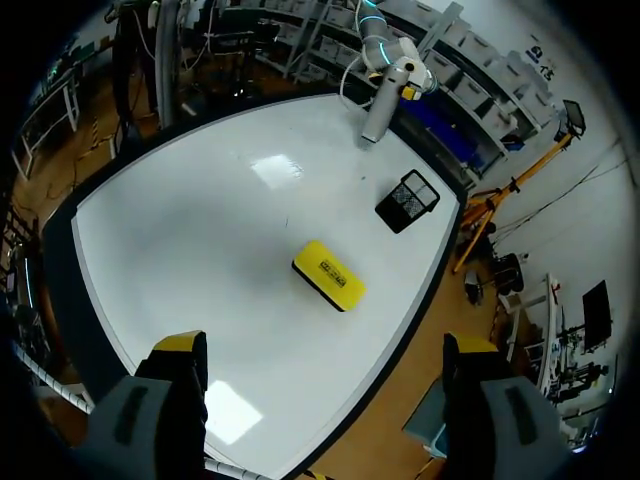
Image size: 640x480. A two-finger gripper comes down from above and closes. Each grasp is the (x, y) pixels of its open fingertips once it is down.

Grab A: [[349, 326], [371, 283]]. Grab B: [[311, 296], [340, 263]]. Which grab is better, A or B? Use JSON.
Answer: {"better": "B", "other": "slips"}

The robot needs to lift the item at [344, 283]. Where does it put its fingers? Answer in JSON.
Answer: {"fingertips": [[312, 304], [350, 268]]}

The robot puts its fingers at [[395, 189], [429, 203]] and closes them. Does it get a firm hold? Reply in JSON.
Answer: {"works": false, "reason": "too_narrow"}

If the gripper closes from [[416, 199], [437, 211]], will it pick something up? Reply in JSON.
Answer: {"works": true}

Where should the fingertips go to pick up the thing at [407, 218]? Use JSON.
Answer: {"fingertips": [[397, 180], [428, 214]]}

